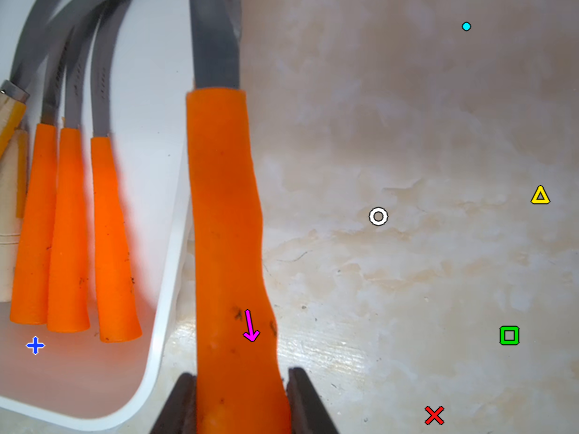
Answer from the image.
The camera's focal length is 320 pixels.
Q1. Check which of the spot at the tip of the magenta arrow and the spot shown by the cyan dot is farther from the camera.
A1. the spot shown by the cyan dot

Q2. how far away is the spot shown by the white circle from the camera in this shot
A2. 239 millimetres

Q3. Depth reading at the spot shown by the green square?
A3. 244 millimetres

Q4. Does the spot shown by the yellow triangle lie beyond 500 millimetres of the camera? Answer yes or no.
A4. no

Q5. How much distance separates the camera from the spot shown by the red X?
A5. 250 millimetres

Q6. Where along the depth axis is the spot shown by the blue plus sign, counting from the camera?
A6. 222 millimetres

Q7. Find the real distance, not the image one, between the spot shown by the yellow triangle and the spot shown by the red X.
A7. 162 millimetres

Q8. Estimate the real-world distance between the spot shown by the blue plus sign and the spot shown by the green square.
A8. 348 millimetres

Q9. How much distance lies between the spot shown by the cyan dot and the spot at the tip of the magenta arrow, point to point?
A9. 244 millimetres

